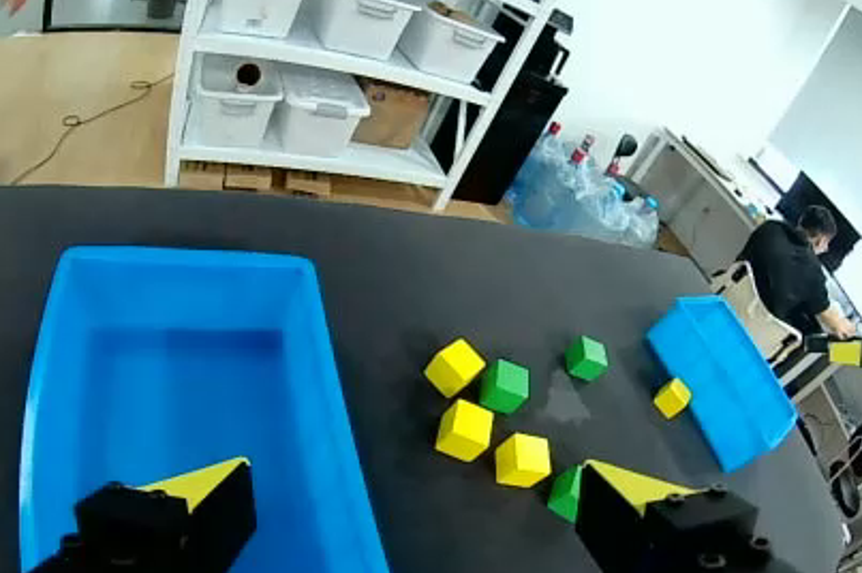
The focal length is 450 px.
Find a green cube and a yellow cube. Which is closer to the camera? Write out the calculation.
Green cube: pixel (505, 388), depth: about 34.6 cm
Yellow cube: pixel (467, 426), depth: about 30.6 cm
Compare the depths: 30.6 < 34.6
Closer to the camera: yellow cube
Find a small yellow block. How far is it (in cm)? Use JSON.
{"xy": [525, 454], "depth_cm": 30.9}
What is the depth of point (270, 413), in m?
0.282
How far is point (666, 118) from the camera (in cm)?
234.4
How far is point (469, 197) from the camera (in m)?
2.039
